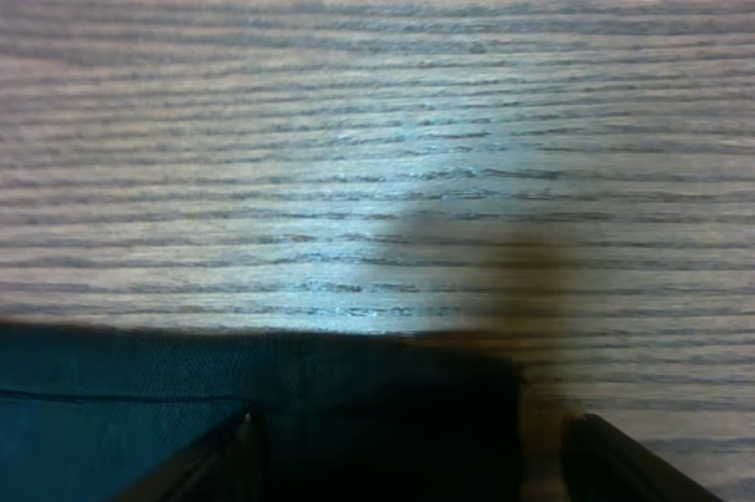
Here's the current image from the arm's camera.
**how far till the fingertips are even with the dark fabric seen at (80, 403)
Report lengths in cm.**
About 1.0 cm

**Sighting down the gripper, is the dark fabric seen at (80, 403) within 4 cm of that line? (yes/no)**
No

